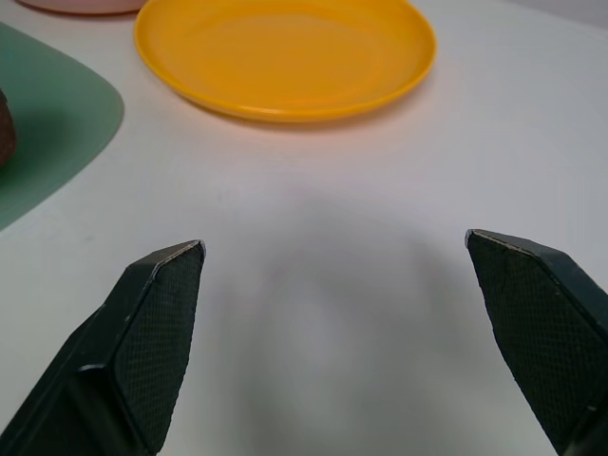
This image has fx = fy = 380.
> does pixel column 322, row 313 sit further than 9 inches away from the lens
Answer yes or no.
no
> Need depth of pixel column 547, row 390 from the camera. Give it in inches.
About 2.7 inches.
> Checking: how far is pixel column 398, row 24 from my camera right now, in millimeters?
Estimated at 293 millimeters.
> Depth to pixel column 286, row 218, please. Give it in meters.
It's roughly 0.179 meters from the lens.
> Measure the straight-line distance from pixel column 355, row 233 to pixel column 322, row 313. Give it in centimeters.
I'd say 4.4 centimeters.
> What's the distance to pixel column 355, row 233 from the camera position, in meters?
Its depth is about 0.173 meters.
